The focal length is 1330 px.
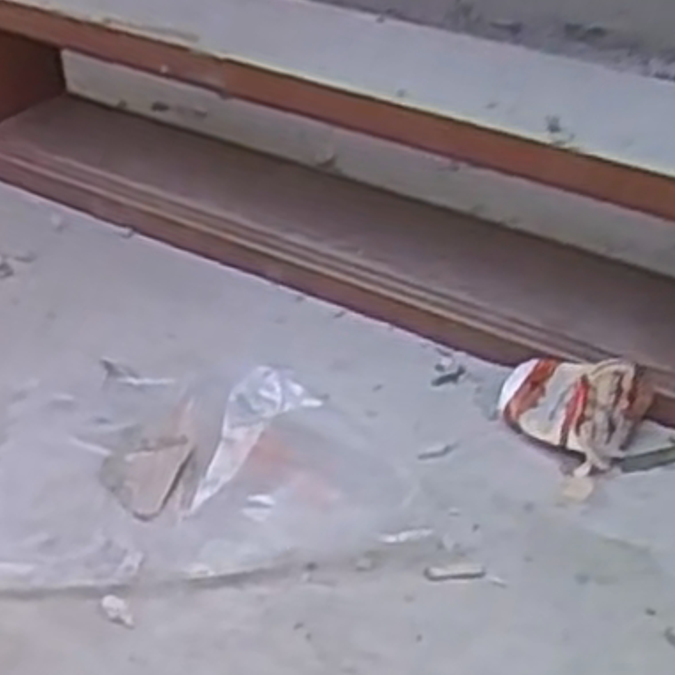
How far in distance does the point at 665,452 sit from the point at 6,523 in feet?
1.34

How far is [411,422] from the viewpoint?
2.859ft

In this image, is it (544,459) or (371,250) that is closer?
(544,459)

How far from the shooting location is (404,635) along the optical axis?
0.73 meters

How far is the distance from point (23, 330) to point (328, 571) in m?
0.36

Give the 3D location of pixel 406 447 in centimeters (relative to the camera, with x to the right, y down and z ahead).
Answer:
(4.4, 7.0, 85.4)

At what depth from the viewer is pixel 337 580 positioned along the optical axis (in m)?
0.76

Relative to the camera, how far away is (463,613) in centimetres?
74.4

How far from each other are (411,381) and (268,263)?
17.5 cm

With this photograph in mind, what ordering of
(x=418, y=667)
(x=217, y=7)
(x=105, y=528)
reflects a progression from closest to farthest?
(x=418, y=667) < (x=105, y=528) < (x=217, y=7)

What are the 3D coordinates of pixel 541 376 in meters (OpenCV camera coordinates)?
(0.131, 0.025, 0.860)

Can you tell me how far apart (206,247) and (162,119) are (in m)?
0.21

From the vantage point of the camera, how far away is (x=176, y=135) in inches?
46.18

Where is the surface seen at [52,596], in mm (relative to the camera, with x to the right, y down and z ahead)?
(-162, 147, 752)

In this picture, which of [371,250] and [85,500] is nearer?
[85,500]

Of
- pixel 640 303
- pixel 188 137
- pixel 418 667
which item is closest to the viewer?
pixel 418 667

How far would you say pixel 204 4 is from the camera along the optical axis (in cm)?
106.5

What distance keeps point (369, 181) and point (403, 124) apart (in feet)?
0.69

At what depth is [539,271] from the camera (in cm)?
94.8

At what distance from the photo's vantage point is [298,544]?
776 millimetres

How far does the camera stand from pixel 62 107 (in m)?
1.20

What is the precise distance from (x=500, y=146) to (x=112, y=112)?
1.616 feet
